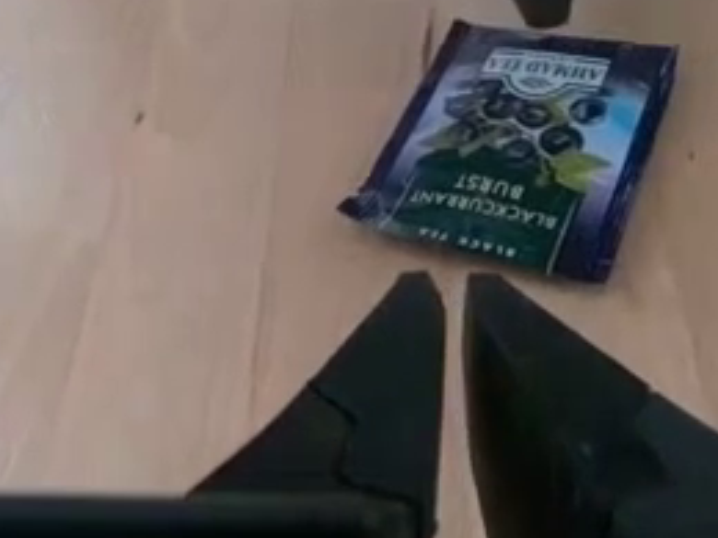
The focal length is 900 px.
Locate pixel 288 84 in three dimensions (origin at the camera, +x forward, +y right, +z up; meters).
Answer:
(0.256, -0.020, 0.054)

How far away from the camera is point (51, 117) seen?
0.898ft

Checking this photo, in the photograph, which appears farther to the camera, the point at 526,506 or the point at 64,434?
the point at 64,434

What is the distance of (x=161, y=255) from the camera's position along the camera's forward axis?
9.04 inches

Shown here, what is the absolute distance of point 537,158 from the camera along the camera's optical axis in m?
0.21

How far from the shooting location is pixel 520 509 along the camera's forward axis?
0.08 meters

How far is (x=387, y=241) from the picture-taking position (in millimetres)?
215

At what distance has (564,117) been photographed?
8.52 inches

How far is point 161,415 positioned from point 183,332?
21 millimetres

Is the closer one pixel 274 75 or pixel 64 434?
pixel 64 434

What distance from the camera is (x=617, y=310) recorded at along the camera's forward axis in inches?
7.48

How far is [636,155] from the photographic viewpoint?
0.21 m

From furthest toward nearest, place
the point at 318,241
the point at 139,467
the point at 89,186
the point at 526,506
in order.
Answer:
the point at 89,186 > the point at 318,241 > the point at 139,467 > the point at 526,506

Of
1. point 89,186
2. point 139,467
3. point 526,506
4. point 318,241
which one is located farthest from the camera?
point 89,186

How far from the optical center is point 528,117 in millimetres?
220

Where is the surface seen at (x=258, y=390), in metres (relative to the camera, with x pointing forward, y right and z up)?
(0.200, -0.022, -0.026)

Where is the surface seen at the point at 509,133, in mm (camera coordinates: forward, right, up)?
(218, 37, 33)

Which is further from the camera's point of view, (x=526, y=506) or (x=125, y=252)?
(x=125, y=252)

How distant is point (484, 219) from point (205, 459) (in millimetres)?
81

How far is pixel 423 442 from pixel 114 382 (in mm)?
152

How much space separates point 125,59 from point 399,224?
0.12 metres

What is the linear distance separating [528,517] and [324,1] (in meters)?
0.22

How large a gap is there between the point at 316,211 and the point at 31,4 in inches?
6.36
